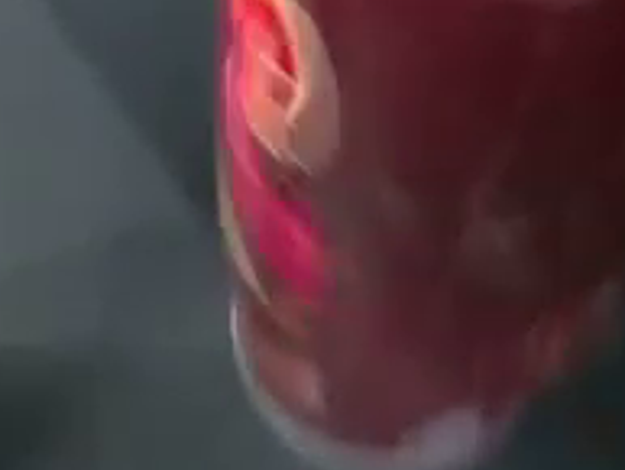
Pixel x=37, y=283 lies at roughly 233 mm from the camera.
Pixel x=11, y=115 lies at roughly 248 mm from the camera.
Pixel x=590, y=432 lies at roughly 225 mm from the camera.
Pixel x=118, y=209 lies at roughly 240 mm from the camera.
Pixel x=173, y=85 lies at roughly 253 mm from the camera.
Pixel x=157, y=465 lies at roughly 220 mm from the camera.
